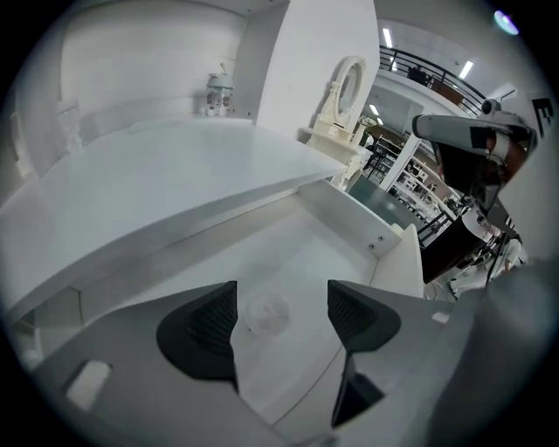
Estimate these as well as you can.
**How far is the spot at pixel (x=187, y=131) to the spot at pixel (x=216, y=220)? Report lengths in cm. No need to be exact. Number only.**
22

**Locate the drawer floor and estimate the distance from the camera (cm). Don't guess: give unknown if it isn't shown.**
(x=306, y=253), 25 centimeters

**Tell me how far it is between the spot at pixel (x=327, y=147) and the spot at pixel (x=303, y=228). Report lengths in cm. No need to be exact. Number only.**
82

